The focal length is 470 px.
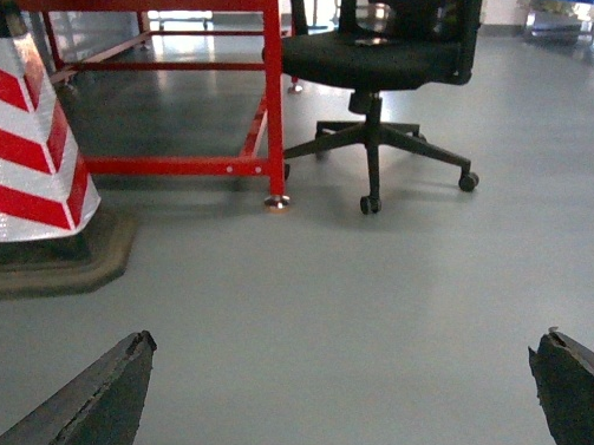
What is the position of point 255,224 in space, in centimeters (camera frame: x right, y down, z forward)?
(-11.7, 0.8, 133.9)

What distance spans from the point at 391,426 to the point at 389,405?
0.043 metres

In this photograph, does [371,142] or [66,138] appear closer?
[66,138]

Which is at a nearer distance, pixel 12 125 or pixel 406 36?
pixel 12 125

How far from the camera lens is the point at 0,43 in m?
0.923

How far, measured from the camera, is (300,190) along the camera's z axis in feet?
5.061

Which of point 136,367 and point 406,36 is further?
point 406,36

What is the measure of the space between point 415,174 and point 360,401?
102.9 cm

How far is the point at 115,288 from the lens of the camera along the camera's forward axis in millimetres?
1076

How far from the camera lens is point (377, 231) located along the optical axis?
1306mm

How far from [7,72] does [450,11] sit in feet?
3.981

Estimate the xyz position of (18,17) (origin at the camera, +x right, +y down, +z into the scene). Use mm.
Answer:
(-563, -415, 968)

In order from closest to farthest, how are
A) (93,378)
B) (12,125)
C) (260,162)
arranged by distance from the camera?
1. (93,378)
2. (12,125)
3. (260,162)

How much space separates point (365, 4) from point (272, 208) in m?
0.795

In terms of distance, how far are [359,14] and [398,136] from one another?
462 millimetres

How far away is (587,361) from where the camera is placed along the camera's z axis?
83 millimetres

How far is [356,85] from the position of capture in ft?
4.038

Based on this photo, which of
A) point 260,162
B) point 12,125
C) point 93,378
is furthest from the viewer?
point 260,162

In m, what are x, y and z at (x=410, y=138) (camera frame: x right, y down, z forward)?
(0.371, -0.274, 1.566)

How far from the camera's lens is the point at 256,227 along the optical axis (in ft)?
4.348

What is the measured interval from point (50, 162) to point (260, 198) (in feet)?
2.061

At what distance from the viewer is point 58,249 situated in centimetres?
108.4

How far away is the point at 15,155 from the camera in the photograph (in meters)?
0.998
